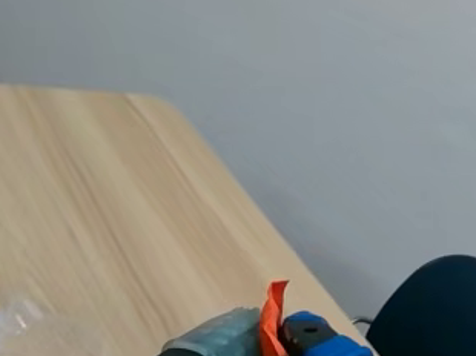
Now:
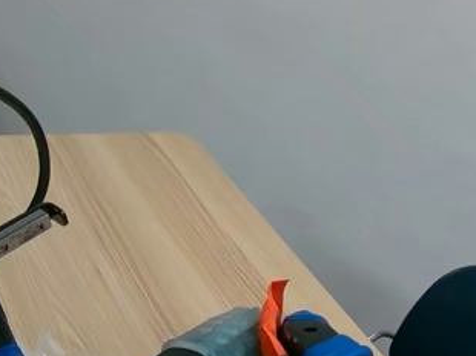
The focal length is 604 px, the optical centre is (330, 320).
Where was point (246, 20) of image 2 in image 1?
out of view
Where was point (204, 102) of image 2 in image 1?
[184, 68]
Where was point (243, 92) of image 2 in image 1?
[225, 62]
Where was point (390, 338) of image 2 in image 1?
[368, 324]
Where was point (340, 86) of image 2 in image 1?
[327, 64]
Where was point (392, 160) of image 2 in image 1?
[374, 144]
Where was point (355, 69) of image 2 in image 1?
[344, 48]
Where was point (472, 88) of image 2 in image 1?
[460, 77]
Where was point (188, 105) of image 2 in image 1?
[166, 70]
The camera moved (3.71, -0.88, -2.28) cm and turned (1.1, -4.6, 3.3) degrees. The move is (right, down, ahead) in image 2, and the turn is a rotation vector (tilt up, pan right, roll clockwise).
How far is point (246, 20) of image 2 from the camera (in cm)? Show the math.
Same point in image 1: out of view, so can't triangulate
Depth by eye: about 104.8 cm
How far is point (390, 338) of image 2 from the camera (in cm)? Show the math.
Same point in image 1: (368, 324)
Lens distortion: small
Corrected for the turn = (368, 324) rotated by (-1.1, 4.6, -3.3) degrees = (418, 332)
Parallax in x = 418 - 390 = 28 px
Pixels from centre = 418 - 330 = 88 px
Depth = (focal length * move right - pixels from centre * move ahead) / parallax = (604 * 3.71 - 88 * (-2.28)) / 28 = (2240.84 - (-200.64)) / 28 = 2441.48 / 28 = 87.2 cm
